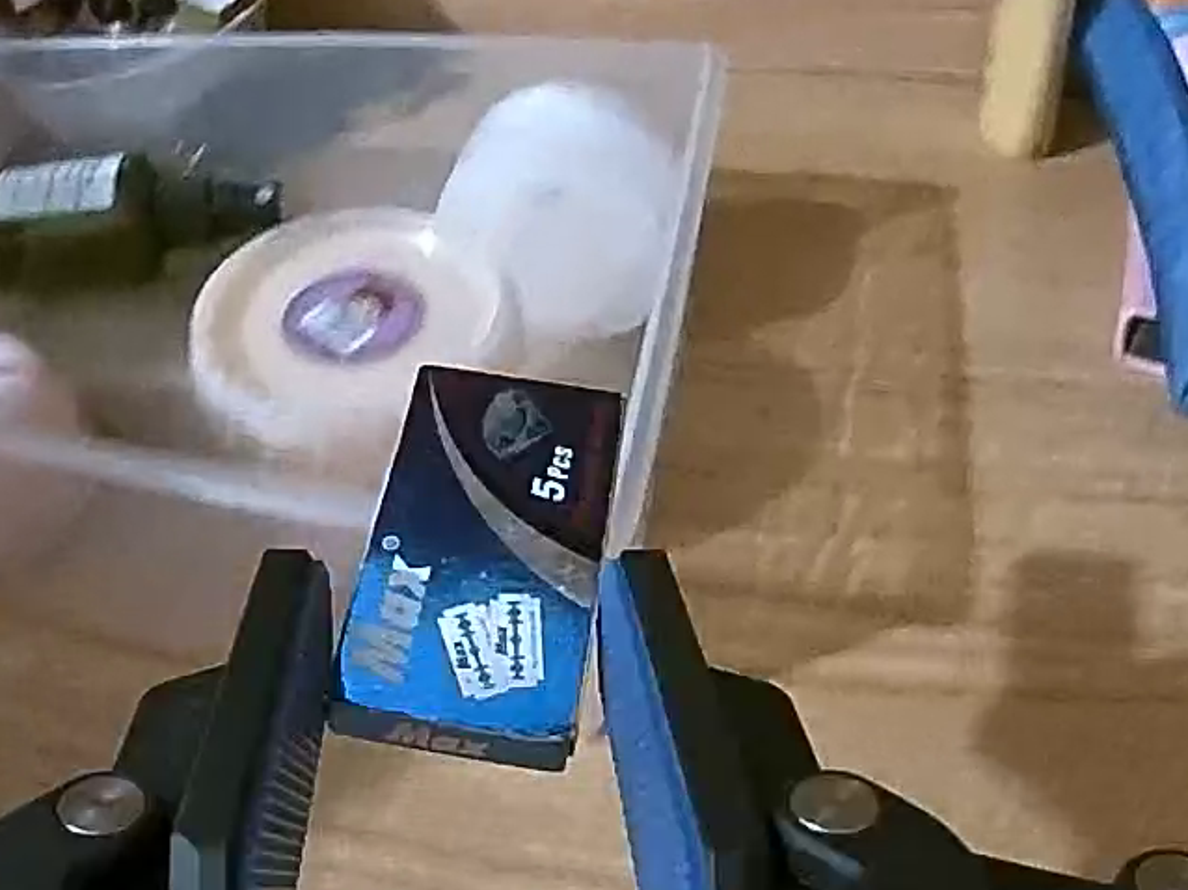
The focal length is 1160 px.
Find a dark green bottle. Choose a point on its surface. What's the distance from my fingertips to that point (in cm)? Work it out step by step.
Where the fingertips would meet: pixel (461, 626), depth ≈ 12.9 cm
Dark green bottle: pixel (94, 222), depth ≈ 32.8 cm
Forward = object depth - fingertip depth = 32.8 - 12.9 = 19.9 cm
Right of the fingertips ≈ -10.6 cm
Down from the fingertips ≈ -6.2 cm
Straight-line distance = √(forward² + right² + down²) = √(19.9² + (-10.6)² + (-6.2)²) = 23.4 cm
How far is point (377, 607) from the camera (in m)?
0.120
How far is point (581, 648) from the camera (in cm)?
11.7
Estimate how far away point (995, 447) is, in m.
0.267
